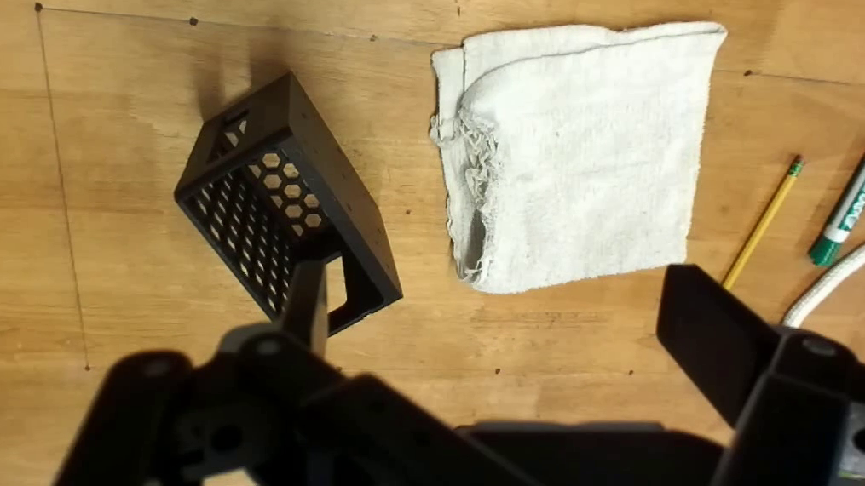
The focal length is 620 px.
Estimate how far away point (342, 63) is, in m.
0.463
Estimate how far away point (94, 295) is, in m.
0.519
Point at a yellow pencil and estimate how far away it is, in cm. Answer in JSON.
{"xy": [797, 163], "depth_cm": 54.3}
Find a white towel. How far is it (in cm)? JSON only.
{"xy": [569, 117], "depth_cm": 49.2}
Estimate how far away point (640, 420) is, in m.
0.658
